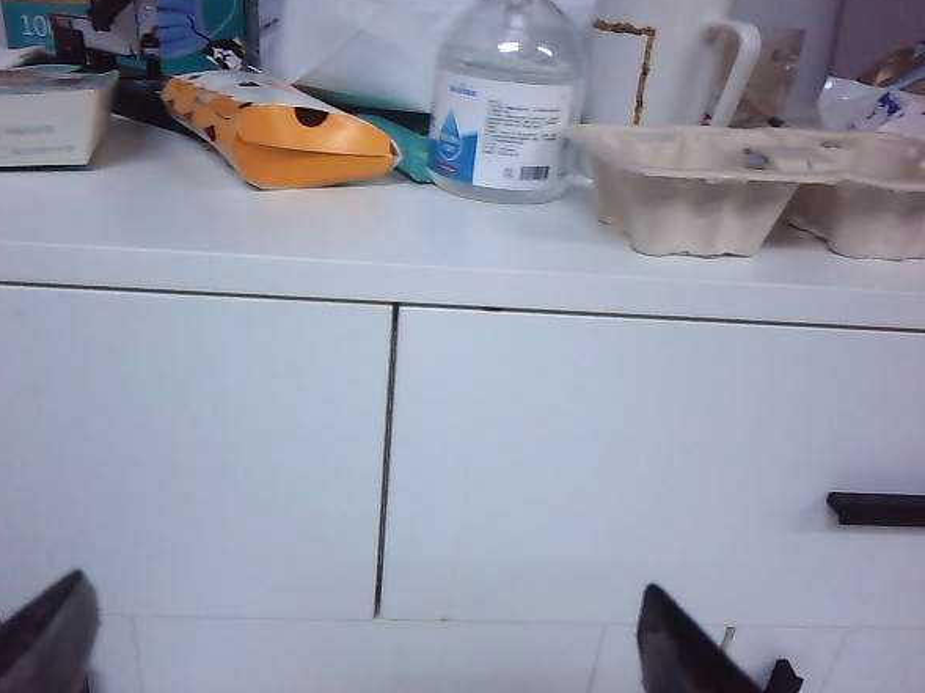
1. In standard image pixel coordinates, would the check x(the sanitizer bottle near (503, 90)) > x(the white mug) pass?
no
2. Suppose the picture were reflected as in a mirror. Where would the gripper sit relative to the white mug, right or left?
right
